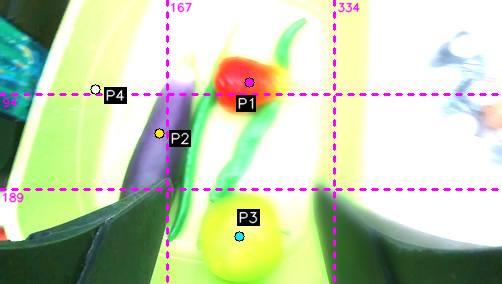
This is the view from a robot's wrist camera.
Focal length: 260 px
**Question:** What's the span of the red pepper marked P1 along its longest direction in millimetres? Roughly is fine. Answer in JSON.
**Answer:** {"estimate_mm": 76}

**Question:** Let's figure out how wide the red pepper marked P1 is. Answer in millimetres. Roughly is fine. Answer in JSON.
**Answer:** {"estimate_mm": 51}

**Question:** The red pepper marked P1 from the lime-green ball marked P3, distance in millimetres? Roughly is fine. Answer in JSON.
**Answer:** {"estimate_mm": 143}

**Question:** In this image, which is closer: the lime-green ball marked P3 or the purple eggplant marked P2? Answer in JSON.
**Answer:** {"estimate": "lime-green ball"}

